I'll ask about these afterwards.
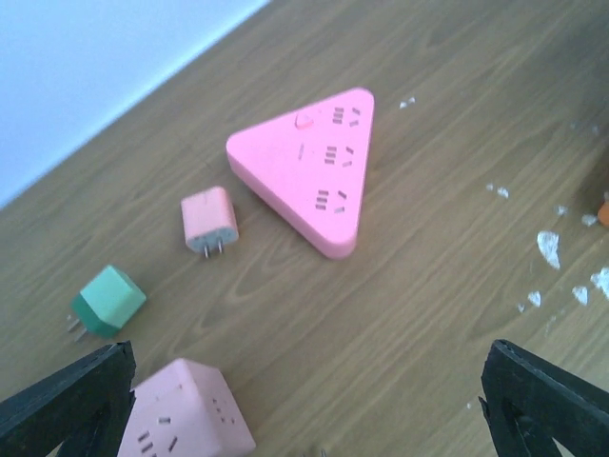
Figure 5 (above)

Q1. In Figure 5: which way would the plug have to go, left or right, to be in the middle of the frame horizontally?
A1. right

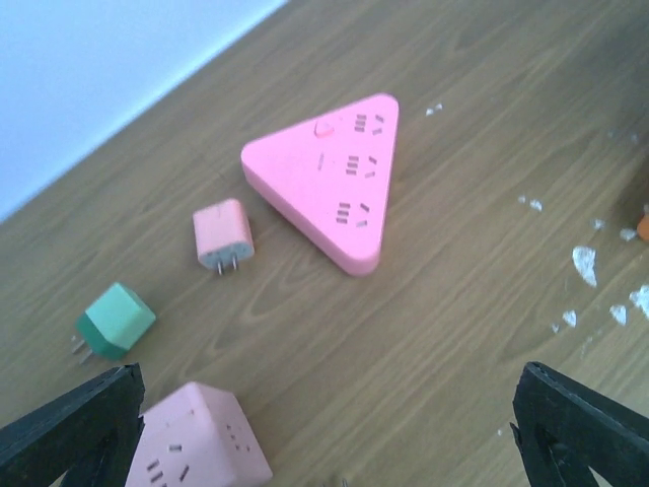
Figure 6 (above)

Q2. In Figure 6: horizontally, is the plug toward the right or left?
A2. left

